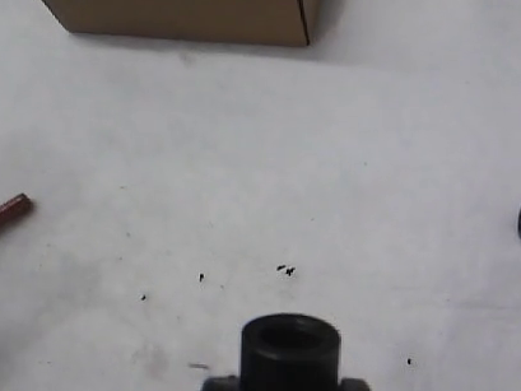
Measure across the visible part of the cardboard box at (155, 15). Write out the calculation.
True size ~ 15.0 cm
Edge pixels: (55, 15), (316, 15)
Apparent size = 316 - 55 = 261 px
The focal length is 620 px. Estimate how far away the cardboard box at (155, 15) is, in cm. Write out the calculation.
Distance = focal length * true size / apparent size = 620 * 15.0 / 261 = 35.6 cm
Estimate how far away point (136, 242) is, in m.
0.32
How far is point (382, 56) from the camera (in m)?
0.33
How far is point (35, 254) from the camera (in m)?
0.33
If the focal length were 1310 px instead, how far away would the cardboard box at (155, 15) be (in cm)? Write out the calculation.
Distance = focal length * true size / apparent size = 1310 * 15.0 / 261 = 75.3 cm
